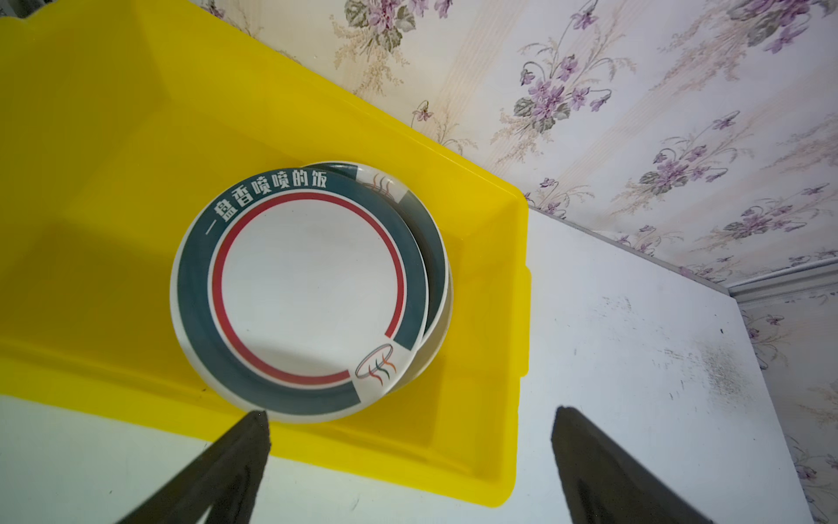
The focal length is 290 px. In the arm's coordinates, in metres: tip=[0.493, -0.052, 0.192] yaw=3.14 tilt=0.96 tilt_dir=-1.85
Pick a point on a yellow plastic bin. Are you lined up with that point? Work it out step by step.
Yellow plastic bin: pixel (155, 106)
Going straight down, the gripper lands at: (346, 417)
Error right in the picture ≈ -0.186 m
Error up in the picture ≈ 0.239 m
Picture right, in the arm's axes = (cos(yaw), sin(yaw)) = (cos(3.14), sin(3.14)) = (-1.000, 0.002)
Picture up, in the arm's axes = (-sin(yaw), cos(yaw)) = (-0.002, -1.000)
Move = error right × picture right + error up × picture up = -0.186 × (-1.000, 0.002) + 0.239 × (-0.002, -1.000) = (0.186, -0.239) m
New position = tip + move = (0.493, -0.052) + (0.186, -0.239) = (0.679, -0.291) m
Distance to move = √(0.186² + (-0.239)²) = 0.303 m
Lined up (within 0.02 m)? 0.303 ≥ 0.02, so no
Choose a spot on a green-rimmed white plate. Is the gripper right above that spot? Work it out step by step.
Green-rimmed white plate: pixel (298, 297)
Going straight down, the gripper lands at: (346, 417)
Error right in the picture ≈ -0.040 m
Error up in the picture ≈ 0.074 m
Picture right, in the arm's axes = (cos(yaw), sin(yaw)) = (cos(3.14), sin(3.14)) = (-1.000, 0.002)
Picture up, in the arm's axes = (-sin(yaw), cos(yaw)) = (-0.002, -1.000)
Move = error right × picture right + error up × picture up = -0.040 × (-1.000, 0.002) + 0.074 × (-0.002, -1.000) = (0.040, -0.074) m
New position = tip + move = (0.493, -0.052) + (0.040, -0.074) = (0.533, -0.126) m
Distance to move = √(0.040² + (-0.074)²) = 0.084 m
Lined up (within 0.02 m)? 0.084 ≥ 0.02, so no
